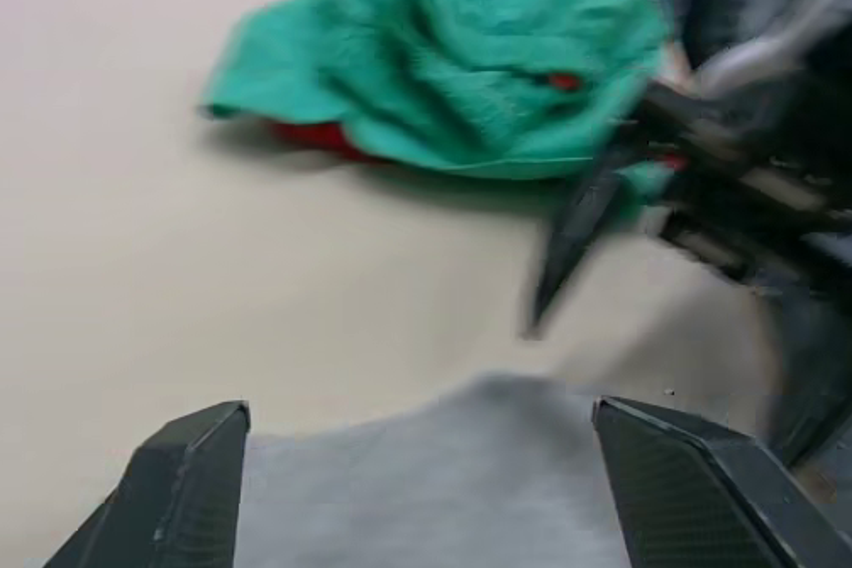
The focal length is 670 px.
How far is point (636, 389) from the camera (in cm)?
24.0
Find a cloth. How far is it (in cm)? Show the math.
Position in the image: (444, 63)
Edges: (219, 70), (658, 70)
Apparent span = 658 − 219 = 439 px
True span ≈ 23.1 cm
Depth = focal length × true span ÷ apparent span = 670 × 23.1 ÷ 439 = 35.3 cm
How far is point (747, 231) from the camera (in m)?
0.225
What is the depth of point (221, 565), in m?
0.081
